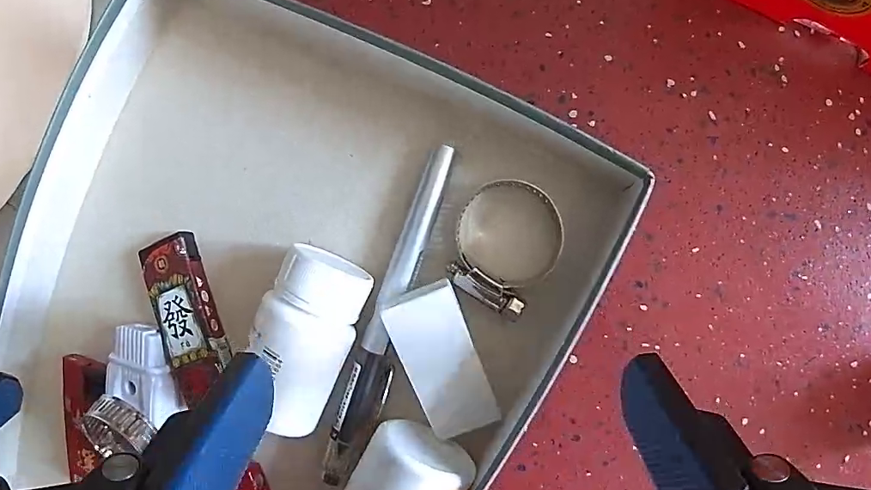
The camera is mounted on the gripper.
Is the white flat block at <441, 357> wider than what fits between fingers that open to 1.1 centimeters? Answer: Yes.
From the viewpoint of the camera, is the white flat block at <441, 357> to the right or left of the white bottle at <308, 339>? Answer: Right.
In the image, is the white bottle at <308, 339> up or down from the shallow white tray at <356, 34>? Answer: Down.
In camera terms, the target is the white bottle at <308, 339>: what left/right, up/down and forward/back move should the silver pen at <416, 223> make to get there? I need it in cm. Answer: Left by 3.2 centimeters, down by 3.5 centimeters, back by 2.1 centimeters.
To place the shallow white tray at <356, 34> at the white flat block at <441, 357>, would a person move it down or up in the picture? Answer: Down.
